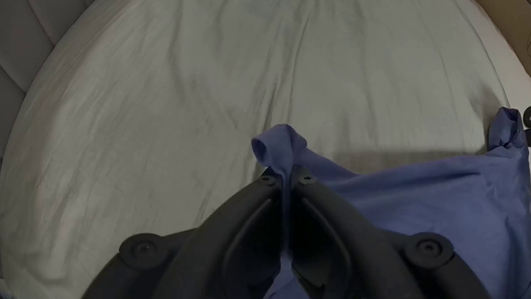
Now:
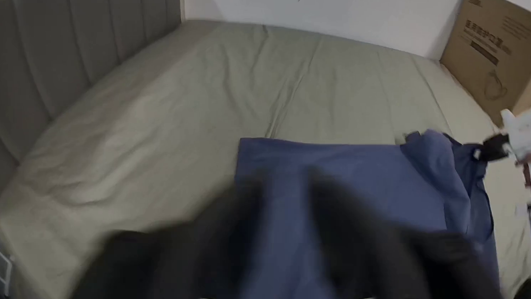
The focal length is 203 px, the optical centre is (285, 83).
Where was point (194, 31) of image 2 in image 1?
out of view
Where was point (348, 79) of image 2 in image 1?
[381, 19]
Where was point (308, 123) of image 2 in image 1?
[327, 126]
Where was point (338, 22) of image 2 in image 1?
out of view
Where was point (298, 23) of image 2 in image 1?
out of view
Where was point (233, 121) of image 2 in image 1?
[183, 138]
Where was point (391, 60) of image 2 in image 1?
out of view
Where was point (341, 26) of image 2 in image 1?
out of view
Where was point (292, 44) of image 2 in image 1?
out of view
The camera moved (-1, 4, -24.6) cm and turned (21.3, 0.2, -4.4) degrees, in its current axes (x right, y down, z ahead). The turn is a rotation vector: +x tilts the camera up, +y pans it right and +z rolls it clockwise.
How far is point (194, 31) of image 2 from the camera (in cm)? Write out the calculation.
In image 1: out of view, so can't triangulate
Depth ≈ 81.0 cm
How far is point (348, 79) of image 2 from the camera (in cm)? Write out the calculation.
In image 1: (381, 19)
Lens distortion: too large to triangulate
Depth ≈ 61.7 cm
